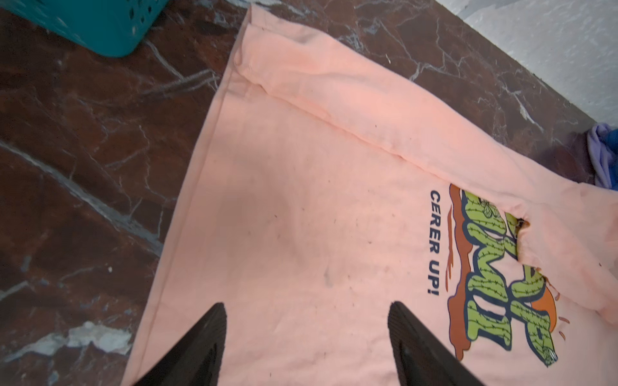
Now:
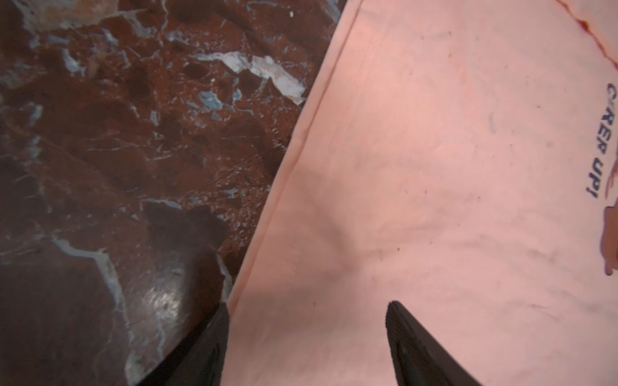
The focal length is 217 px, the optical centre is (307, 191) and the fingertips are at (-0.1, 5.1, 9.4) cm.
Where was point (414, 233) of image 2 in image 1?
out of view
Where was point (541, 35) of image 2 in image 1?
[363, 179]
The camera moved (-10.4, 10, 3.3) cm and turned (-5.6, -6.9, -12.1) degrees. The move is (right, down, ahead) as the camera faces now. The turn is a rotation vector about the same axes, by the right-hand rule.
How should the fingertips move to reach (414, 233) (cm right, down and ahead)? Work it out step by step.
Same point in image 1: out of view, so can't triangulate
Estimated depth: about 13.2 cm
Right of the camera: about 6.5 cm
Down from the camera: about 2.4 cm
Offset = (right, down, depth) - fingertips = (6.5, 2.4, 13.2) - (-0.1, 5.1, 9.4) = (6.6, -2.7, 3.8) cm
Is that point where the fingertips would close? no
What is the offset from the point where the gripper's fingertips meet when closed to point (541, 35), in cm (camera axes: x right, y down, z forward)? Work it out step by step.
Same point in image 1: (363, 179)
Lens distortion: small
With the camera's turn undone = (363, 179) rotated by (5.6, 6.9, 12.1) degrees = (396, 172)
Parallax in x = 396 - 541 = -145 px
Pixels from centre = 396 - 307 = 89 px
Depth = (focal length * move right - pixels from centre * move ahead) / parallax = (217 * (-10.4) - 89 * 3.3) / (-145) = (-2256.8 - 293.7) / (-145) = -2550.5 / (-145) = 17.6 cm
Right of the camera: about 19.0 cm
Down from the camera: about -11.9 cm
Offset = (right, down, depth) - fingertips = (19.0, -11.9, 17.6) - (-0.1, 5.1, 9.4) = (19.1, -17.0, 8.2) cm
Is that point where the fingertips would close? no
